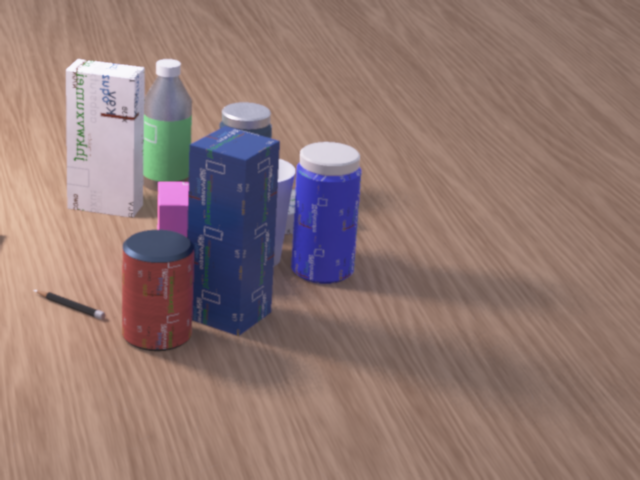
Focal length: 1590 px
1. Which is the more distant of the point at <417, 95> and the pencil at pixel <72, 304>?
the point at <417, 95>
2. What's the camera depth reading for the bottle at pixel <167, 127>, in centimetres? Don't use digits.
one hundred ninety-nine centimetres
3. Identify whichever of the box at pixel <232, 227> and the point at <524, 142> lies farther from the camera.
the point at <524, 142>
4. How far does the camera sit from the point at <359, 87>, in centimetres? Don't use digits.
two hundred forty-four centimetres
5. The point at <321, 355> — depth, in centimetres? Don't use digits.
one hundred sixty-seven centimetres
